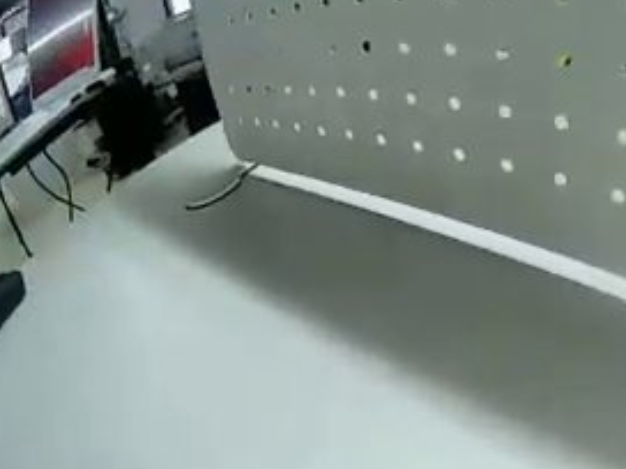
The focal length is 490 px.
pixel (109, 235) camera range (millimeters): 421
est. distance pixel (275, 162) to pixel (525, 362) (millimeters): 248
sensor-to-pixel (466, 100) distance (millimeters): 198
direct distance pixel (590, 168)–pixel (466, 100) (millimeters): 62
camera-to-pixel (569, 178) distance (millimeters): 174
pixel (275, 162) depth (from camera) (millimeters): 363
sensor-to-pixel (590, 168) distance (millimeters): 164
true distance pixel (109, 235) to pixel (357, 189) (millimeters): 250
